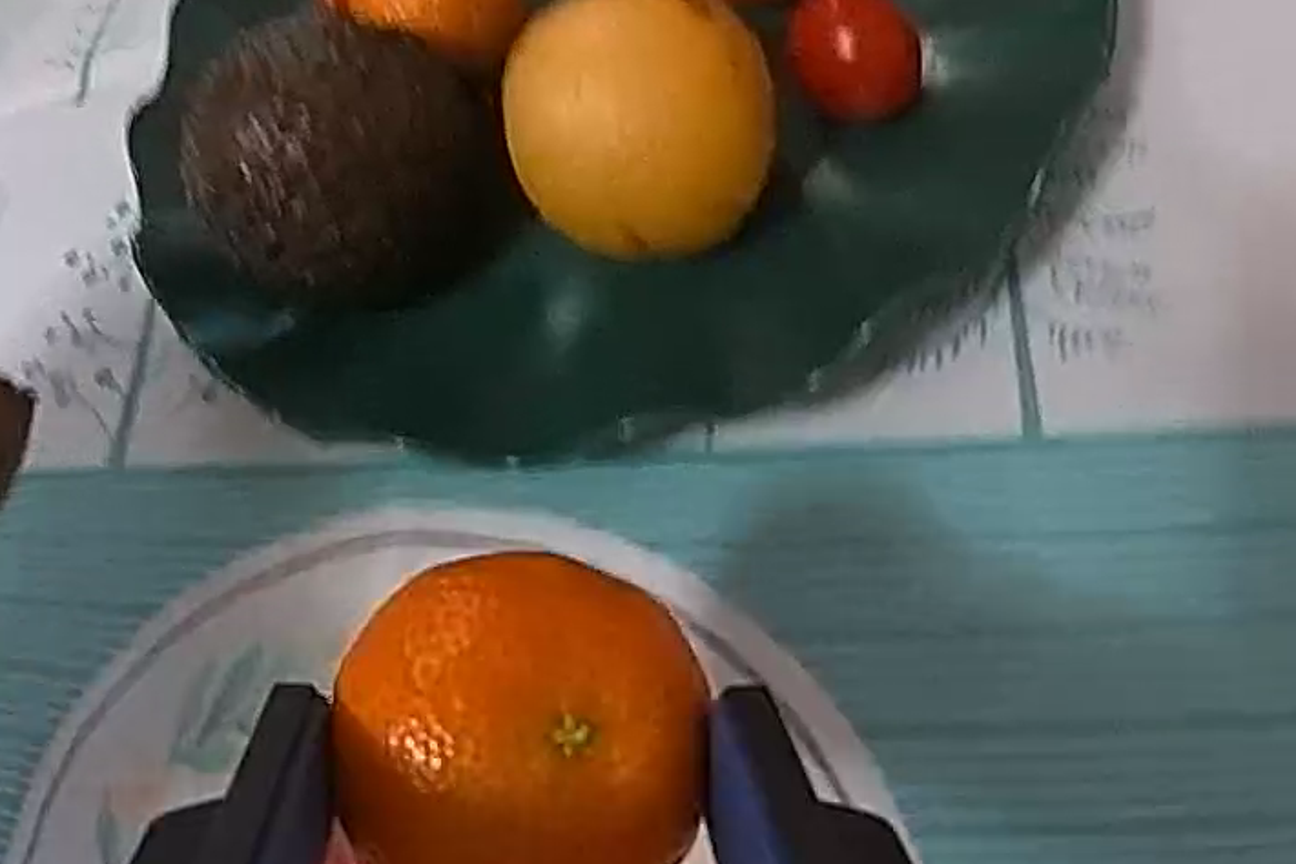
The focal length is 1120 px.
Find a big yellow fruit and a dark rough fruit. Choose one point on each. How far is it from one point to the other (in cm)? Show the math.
Big yellow fruit: at (640, 110), depth ≈ 18.8 cm
Dark rough fruit: at (336, 159), depth ≈ 20.7 cm
Offset in the image plane ≈ 5.6 cm
Depth offset = 20.7 - 18.8 = 1.9 cm
Straight-line distance = √(offset in the image plane² + depth offset²) = √(5.6² + 1.9²) = 5.9 cm
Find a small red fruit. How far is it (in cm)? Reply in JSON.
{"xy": [853, 53], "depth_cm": 20.4}
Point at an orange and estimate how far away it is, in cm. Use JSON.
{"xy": [518, 711], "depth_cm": 11.2}
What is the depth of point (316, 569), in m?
0.230
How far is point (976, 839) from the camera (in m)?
0.161
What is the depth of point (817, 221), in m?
0.212
